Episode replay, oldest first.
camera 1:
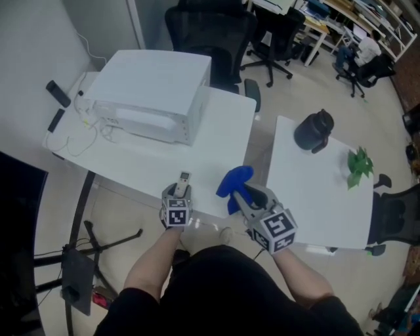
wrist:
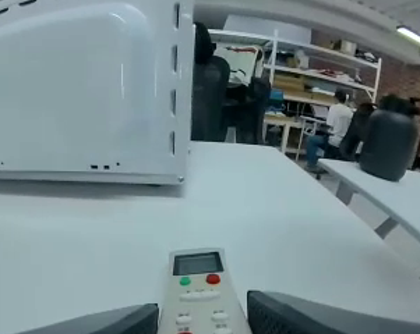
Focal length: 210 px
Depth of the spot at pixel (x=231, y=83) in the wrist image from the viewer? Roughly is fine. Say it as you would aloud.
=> One hundred twenty-eight centimetres.
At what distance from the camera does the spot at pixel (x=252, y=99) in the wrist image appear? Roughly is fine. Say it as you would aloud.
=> One hundred fifty-three centimetres.
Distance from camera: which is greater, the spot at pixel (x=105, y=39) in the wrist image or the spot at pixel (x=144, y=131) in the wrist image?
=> The spot at pixel (x=144, y=131) in the wrist image.
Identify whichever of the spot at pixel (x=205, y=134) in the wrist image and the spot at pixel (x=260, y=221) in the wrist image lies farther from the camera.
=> The spot at pixel (x=205, y=134) in the wrist image.
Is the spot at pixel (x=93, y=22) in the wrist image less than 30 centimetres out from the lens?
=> Yes.
